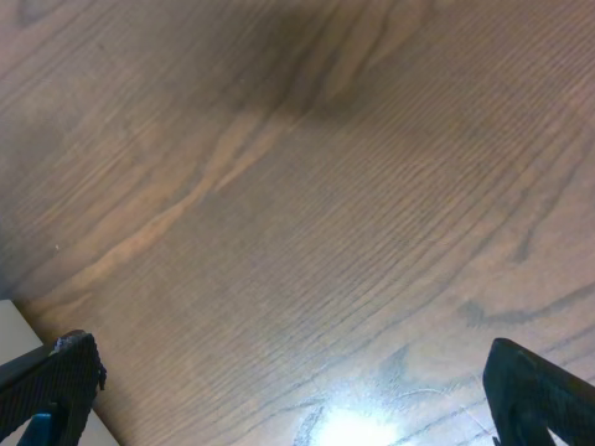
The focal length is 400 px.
[request] How much is the distance from the spot at pixel (511, 264) to the spot at pixel (433, 288)?
[A] 1.9 cm
[B] 5.5 cm
[C] 1.1 cm
[D] 3.2 cm
[reply] B
[request] How much is the distance from the spot at pixel (546, 423) to the spot at pixel (485, 271)?
[A] 23.0 cm
[B] 38.9 cm
[C] 13.6 cm
[D] 8.0 cm
[reply] A
[request] How much is the distance from the spot at pixel (267, 249) to the spot at pixel (50, 400)?
[A] 39.2 cm
[B] 24.0 cm
[C] 64.0 cm
[D] 14.7 cm
[reply] B
[request] Estimate the camera's range to the spot at pixel (511, 264).
[A] 28.3 cm
[B] 14.4 cm
[C] 3.7 cm
[D] 7.3 cm
[reply] A
[request] How much farther from the camera is the spot at pixel (160, 305) than the spot at pixel (50, 400)?
[A] 44.4 cm
[B] 25.2 cm
[reply] B
[request] What's the z-distance of the spot at pixel (546, 423) from the camera?
[A] 13.7 cm
[B] 7.4 cm
[reply] B
